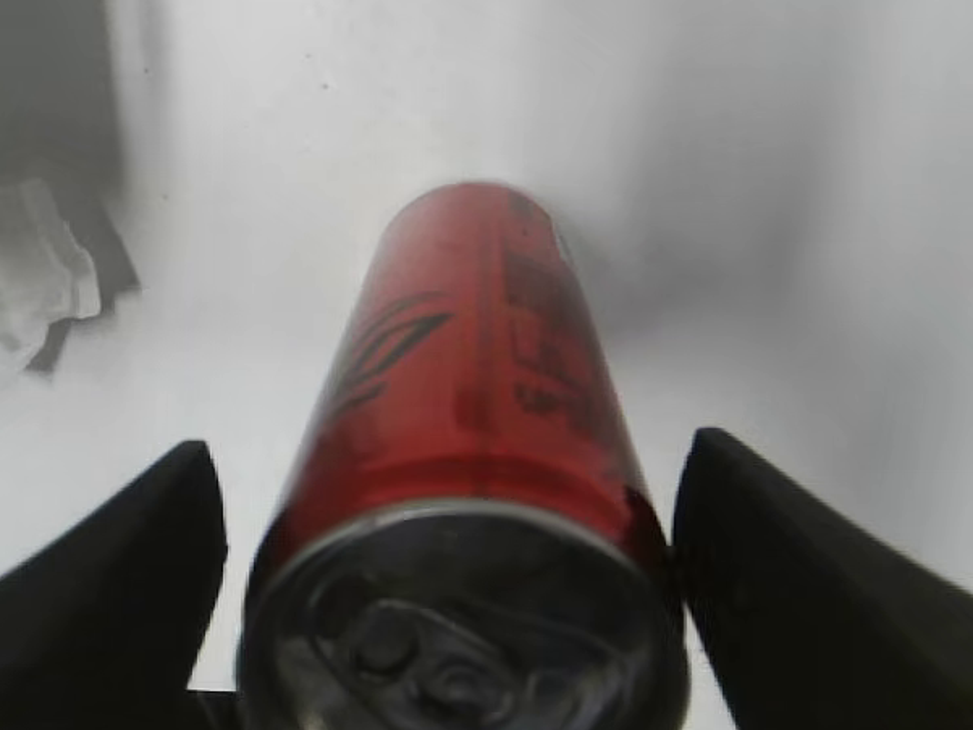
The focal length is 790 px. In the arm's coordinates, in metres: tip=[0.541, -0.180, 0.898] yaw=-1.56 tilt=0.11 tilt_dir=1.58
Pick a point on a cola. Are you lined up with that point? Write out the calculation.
Cola: pixel (464, 381)
Where the gripper would land: (451, 502)
Gap right in the image ≈ 0.002 m
Gap up in the image ≈ 0.024 m
Image right, in the arm's axes = (cos(yaw), sin(yaw)) = (cos(-1.56), sin(-1.56)) = (0.011, -1.000)
Image up, in the arm's axes = (-sin(yaw), cos(yaw)) = (1.000, 0.011)
Move = gap right × image right + gap up × image up = 0.002 × (0.011, -1.000) + 0.024 × (1.000, 0.011) = (0.024, -0.002) m
Target = tip + move = (0.541, -0.180) + (0.024, -0.002) = (0.565, -0.182) m
Length of the move = √(0.024² + (-0.002)²) = 0.024 m
Lined up (within 0.02 m)? 0.024 ≥ 0.02, so no
